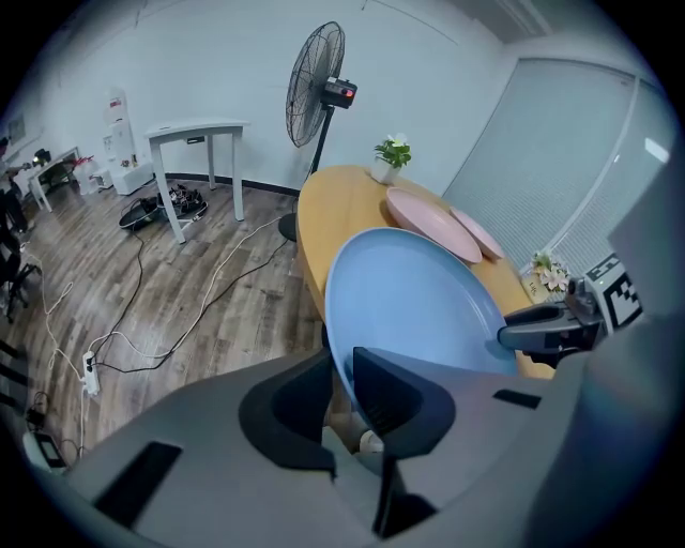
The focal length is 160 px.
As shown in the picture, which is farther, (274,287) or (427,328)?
(274,287)

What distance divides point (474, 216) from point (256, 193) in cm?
206.0

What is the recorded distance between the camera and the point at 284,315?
832 mm

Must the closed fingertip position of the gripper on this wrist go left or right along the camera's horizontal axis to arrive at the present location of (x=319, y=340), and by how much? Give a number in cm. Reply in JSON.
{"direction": "left", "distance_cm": 11.6}

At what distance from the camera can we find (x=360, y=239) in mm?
158

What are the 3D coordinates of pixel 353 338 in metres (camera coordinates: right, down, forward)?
(0.011, 0.054, 0.125)

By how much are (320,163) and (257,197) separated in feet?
2.377

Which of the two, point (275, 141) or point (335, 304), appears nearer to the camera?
point (335, 304)

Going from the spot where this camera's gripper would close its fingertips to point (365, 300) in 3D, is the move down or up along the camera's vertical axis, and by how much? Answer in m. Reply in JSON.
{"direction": "up", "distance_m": 0.027}

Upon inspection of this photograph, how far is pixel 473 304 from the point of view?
183mm

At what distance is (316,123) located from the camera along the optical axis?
759 millimetres

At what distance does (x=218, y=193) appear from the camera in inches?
52.04

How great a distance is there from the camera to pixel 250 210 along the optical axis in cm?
129.5

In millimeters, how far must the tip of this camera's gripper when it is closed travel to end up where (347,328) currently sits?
18

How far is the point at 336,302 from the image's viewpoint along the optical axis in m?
0.130

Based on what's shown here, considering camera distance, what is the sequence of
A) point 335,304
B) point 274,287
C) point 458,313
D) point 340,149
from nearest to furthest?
point 335,304
point 458,313
point 274,287
point 340,149

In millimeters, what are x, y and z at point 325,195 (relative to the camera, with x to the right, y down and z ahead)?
(-26, -143, 284)

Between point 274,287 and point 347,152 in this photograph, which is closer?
point 274,287

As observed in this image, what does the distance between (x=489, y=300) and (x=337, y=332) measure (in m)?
0.211

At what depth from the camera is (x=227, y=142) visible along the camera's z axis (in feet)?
3.808

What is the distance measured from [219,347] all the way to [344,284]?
2.685ft

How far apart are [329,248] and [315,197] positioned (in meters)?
0.132

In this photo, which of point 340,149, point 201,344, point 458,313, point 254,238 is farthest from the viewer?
point 340,149

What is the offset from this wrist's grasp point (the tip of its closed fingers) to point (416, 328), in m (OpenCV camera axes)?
(0.070, 0.004, 0.041)

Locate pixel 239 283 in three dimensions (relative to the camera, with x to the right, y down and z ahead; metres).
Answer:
(-0.588, 0.066, 0.853)

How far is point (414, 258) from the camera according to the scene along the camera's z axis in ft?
0.637

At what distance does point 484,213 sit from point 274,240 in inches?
64.27
